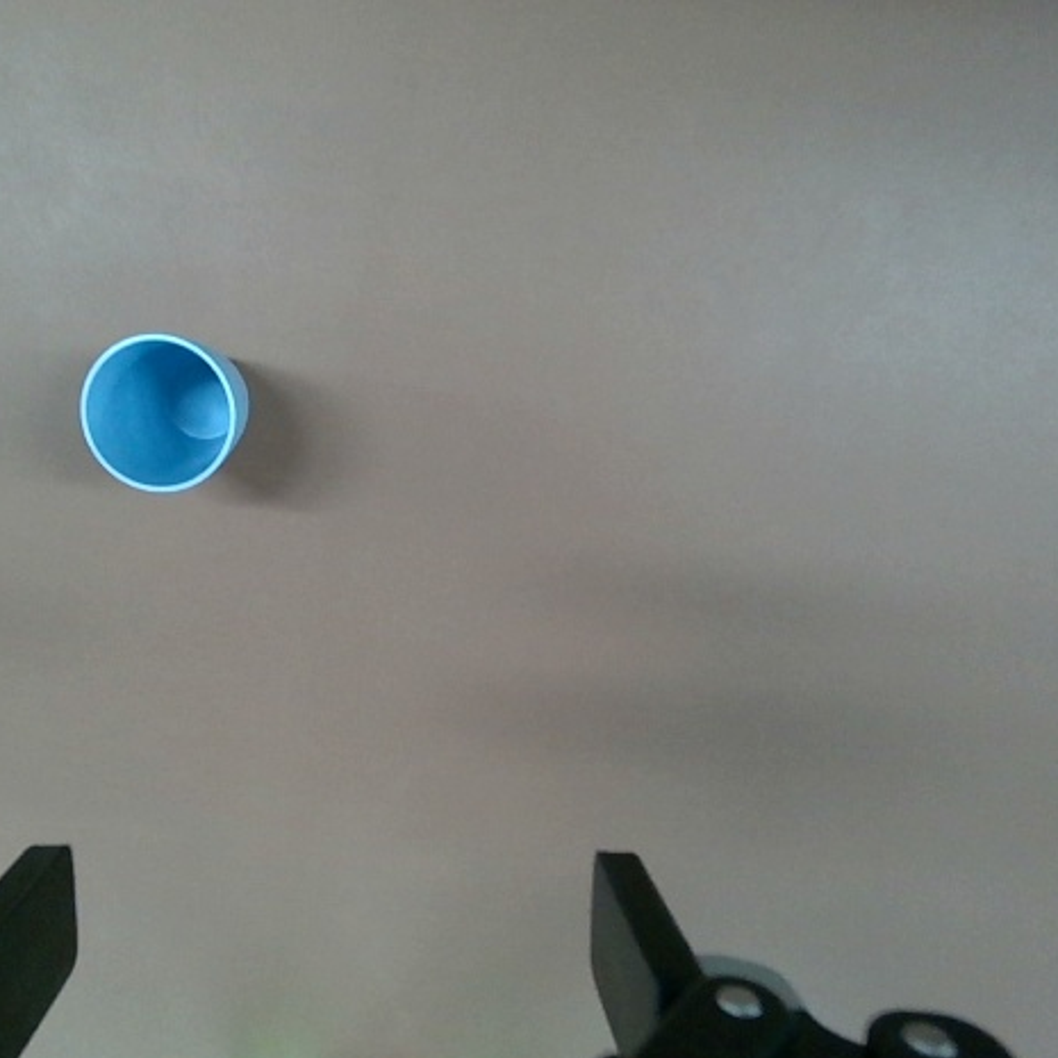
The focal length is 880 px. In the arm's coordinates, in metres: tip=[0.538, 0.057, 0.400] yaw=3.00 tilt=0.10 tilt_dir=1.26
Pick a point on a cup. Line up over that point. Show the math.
Cup: pixel (162, 399)
Where the gripper would land: (385, 513)
Gap right in the picture ~ -0.131 m
Gap up in the picture ~ 0.072 m
Picture right, in the arm's axes = (cos(yaw), sin(yaw)) = (cos(3.00), sin(3.00)) = (-0.990, 0.141)
Picture up, in the arm's axes = (-sin(yaw), cos(yaw)) = (-0.141, -0.990)
Move = gap right * picture right + gap up * picture up = -0.131 * (-0.990, 0.141) + 0.072 * (-0.141, -0.990) = (0.120, -0.090) m
Target = tip + move = (0.538, 0.057) + (0.120, -0.090) = (0.658, -0.033) m
Distance to move = sqrt(0.120**2 + (-0.090)**2) = 0.150 m
Lined up to begin with (within 0.02 m)? 0.150 >= 0.02, so no
